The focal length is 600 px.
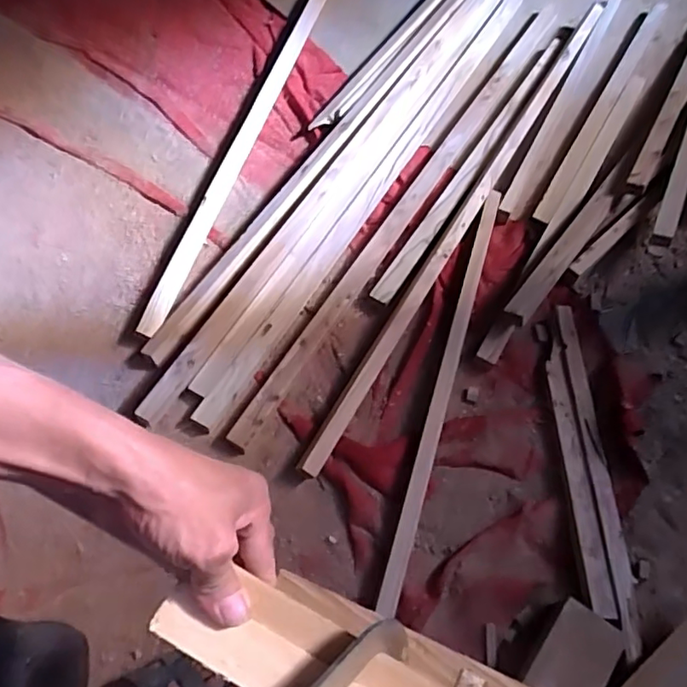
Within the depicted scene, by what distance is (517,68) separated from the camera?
6.740 ft

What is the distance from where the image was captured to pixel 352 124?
5.903 ft

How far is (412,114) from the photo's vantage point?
190.1cm

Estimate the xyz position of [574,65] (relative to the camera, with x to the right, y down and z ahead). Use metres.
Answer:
(0.768, -0.927, 1.998)

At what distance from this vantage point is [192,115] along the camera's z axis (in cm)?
202.5

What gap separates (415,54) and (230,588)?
2.01 m

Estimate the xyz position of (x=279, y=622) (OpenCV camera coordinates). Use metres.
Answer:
(-0.039, 0.168, 0.361)

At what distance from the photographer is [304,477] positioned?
129.2cm

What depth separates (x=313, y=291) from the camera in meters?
1.56

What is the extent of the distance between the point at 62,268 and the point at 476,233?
1115mm

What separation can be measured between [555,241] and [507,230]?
16.5 cm

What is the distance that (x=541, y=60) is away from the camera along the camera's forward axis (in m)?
2.06

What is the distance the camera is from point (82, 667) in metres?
0.77

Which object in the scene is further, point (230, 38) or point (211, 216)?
point (230, 38)

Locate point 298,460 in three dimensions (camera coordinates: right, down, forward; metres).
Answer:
(-0.096, 0.250, 1.279)

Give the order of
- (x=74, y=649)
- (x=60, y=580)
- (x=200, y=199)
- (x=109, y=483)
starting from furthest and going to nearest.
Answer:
1. (x=200, y=199)
2. (x=60, y=580)
3. (x=74, y=649)
4. (x=109, y=483)

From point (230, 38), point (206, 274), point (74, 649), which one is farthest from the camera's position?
point (230, 38)

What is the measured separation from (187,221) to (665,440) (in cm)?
134.0

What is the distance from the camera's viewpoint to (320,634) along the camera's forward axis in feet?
1.17

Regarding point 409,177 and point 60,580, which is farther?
point 409,177

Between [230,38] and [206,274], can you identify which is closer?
[206,274]

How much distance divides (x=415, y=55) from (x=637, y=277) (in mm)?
1026

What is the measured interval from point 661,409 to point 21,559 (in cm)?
148.3
